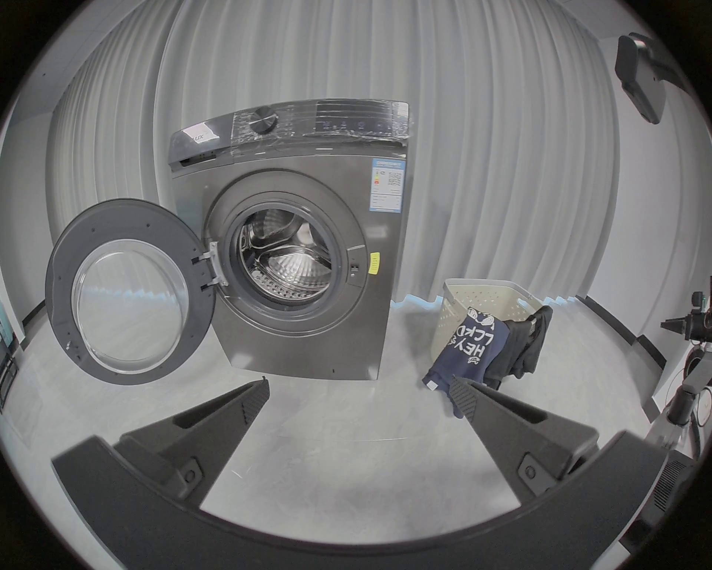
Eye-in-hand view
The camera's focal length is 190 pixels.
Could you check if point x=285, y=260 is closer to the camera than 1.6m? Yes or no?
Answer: Yes
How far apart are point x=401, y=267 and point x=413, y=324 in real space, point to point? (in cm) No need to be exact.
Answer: About 32cm, straight-line.
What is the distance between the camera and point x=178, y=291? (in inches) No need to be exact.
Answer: Roughly 15in from the viewpoint.
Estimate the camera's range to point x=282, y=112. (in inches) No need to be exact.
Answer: The camera is 12in from point x=282, y=112.
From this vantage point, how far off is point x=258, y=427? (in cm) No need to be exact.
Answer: Its depth is about 50cm.
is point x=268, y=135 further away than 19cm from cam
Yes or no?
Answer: Yes
